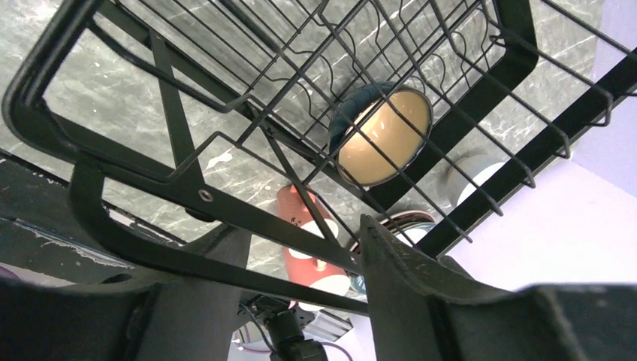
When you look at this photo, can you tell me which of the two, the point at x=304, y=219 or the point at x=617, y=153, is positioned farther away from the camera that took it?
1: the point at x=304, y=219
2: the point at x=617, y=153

2

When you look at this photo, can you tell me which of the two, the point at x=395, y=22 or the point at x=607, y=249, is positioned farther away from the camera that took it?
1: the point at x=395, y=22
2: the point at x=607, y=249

2

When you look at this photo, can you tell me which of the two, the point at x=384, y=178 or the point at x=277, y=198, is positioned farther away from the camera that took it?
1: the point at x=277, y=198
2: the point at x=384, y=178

1

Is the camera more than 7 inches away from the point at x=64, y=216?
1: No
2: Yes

2

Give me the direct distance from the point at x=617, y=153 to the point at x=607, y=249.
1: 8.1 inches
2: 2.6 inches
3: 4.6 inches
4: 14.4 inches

1

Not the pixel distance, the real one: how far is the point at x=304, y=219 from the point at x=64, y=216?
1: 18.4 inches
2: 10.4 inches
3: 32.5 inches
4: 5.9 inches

2

